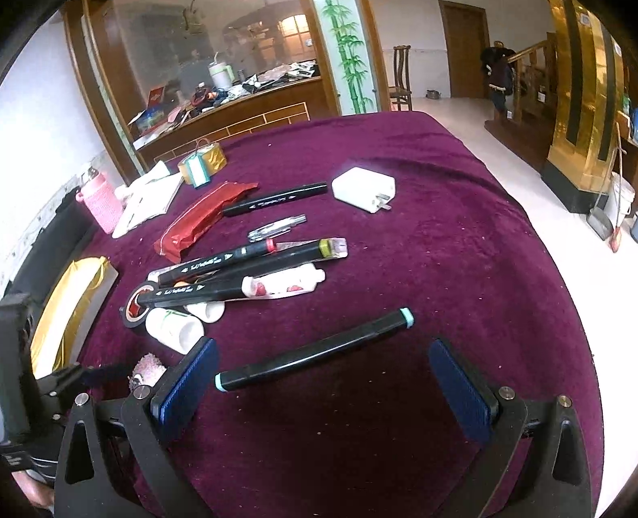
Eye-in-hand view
line length the spot at (312, 320) to the white plug at (363, 189): 0.15 m
the white plug at (363, 189) z distance from camera: 0.26 m
Euclidean the spot at (183, 337)–the spot at (477, 82): 5.13 m
